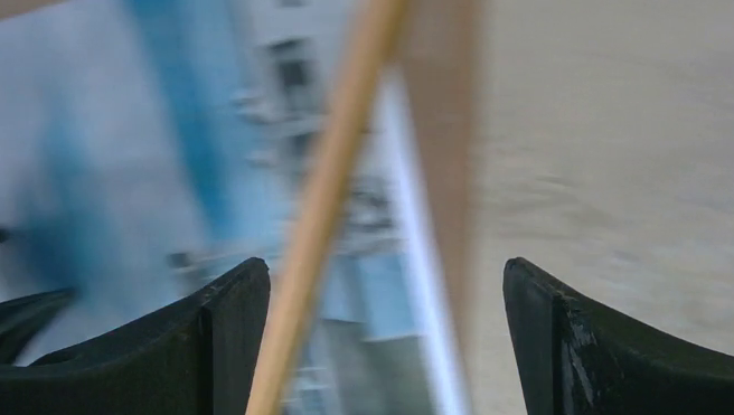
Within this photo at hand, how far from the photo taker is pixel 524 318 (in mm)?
128

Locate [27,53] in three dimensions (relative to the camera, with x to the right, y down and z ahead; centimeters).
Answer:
(-20.4, -9.3, 30.3)

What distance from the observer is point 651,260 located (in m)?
0.25

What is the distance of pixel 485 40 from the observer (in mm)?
256

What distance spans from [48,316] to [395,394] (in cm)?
21.3

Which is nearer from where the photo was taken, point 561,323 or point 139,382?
point 139,382

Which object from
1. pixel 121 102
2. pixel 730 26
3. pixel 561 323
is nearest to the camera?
pixel 561 323

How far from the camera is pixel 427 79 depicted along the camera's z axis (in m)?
0.26

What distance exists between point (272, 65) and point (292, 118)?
31 mm

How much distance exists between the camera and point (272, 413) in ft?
0.97

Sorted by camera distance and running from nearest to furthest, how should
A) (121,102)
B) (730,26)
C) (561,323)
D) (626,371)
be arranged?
(626,371) < (561,323) < (730,26) < (121,102)

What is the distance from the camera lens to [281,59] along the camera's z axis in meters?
0.27

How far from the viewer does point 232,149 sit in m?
0.28

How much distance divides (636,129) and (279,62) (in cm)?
19.5

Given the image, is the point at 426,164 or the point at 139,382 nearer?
the point at 139,382

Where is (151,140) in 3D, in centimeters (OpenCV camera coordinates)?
(-12.6, -3.9, 29.2)

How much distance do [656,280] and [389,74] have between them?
181 mm

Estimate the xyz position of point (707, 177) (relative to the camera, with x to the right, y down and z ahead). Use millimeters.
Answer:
(178, -16, 243)

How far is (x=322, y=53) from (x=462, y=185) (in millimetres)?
105

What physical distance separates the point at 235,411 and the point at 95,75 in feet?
0.83

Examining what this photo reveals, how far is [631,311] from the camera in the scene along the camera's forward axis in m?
0.26

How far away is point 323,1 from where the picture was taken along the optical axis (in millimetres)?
266
